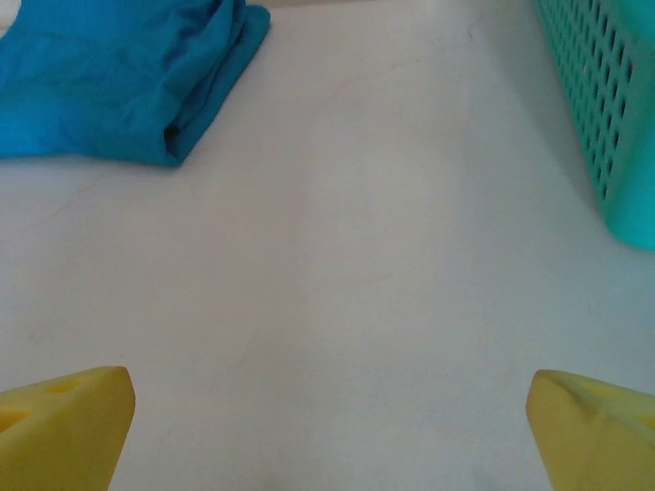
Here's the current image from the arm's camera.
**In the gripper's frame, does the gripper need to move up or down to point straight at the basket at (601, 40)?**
To aim directly at the basket at (601, 40), the end effector must shift, in its own frame, up.

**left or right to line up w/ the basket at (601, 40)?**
Aligning the TCP with the basket at (601, 40) requires a shift to the right.

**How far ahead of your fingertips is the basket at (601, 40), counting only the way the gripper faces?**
Projected onto the approach axis, the distance from the fingertips to the basket at (601, 40) comes to 11.9cm.

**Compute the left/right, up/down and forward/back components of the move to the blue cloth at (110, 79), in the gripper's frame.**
Using the gripper's own axes, the move from the fingertips to the blue cloth at (110, 79) is 15.5cm to the left, 5.1cm up and 23.1cm forward.

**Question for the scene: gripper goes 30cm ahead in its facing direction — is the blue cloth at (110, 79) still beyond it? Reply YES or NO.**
NO

